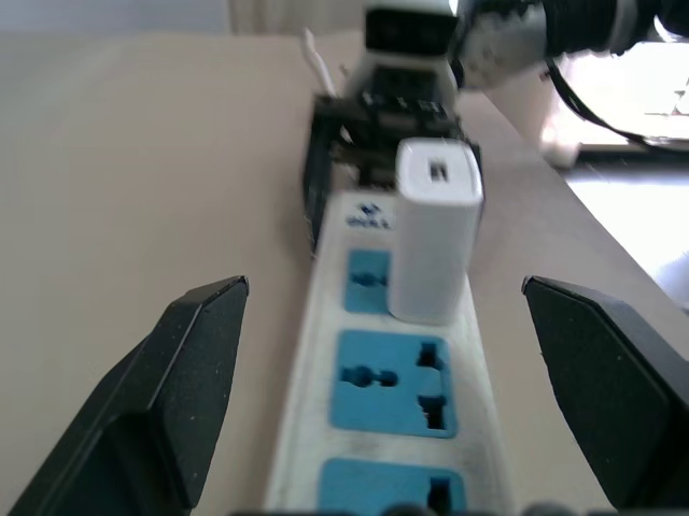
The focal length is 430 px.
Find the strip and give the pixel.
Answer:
[381, 409]

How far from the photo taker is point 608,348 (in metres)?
0.071

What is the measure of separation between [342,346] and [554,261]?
0.495 feet

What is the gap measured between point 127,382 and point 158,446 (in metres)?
0.010

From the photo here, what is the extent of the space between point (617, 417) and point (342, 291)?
0.298 ft

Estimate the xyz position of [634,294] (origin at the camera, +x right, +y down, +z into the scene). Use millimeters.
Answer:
(140, 16, 204)

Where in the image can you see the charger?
(436,231)

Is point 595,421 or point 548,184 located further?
point 548,184

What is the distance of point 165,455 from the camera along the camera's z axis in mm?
62

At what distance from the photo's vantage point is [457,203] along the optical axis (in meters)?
0.112

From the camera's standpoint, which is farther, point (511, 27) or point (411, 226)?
point (511, 27)

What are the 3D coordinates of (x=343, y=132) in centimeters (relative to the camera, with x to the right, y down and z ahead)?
(0.0, -6.9, 23.1)

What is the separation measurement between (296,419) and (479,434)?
45 millimetres

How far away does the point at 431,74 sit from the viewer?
0.213 m

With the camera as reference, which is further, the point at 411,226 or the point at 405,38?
the point at 405,38

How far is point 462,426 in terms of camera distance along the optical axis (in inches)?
4.01

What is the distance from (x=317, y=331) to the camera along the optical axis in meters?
0.132

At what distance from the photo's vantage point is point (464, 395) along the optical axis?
109mm

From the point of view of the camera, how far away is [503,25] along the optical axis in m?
0.268
